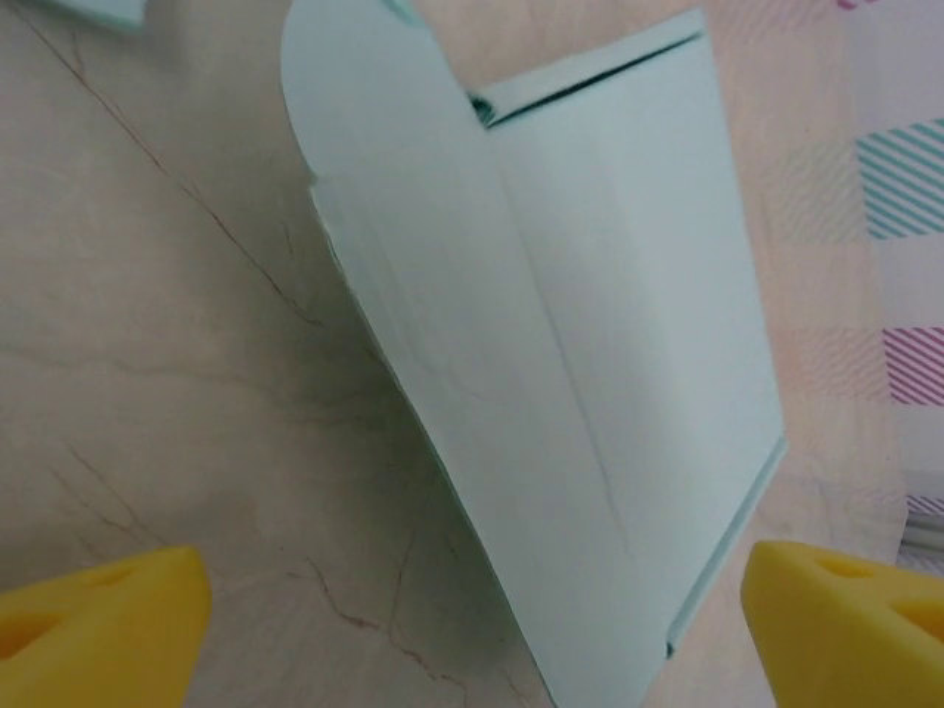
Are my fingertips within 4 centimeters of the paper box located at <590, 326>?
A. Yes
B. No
B
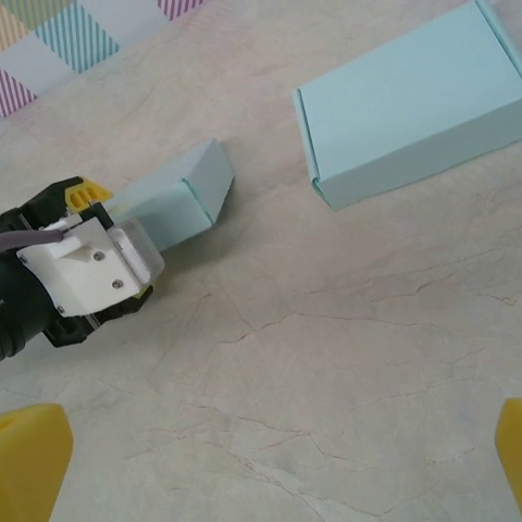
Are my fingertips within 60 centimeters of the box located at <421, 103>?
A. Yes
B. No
A
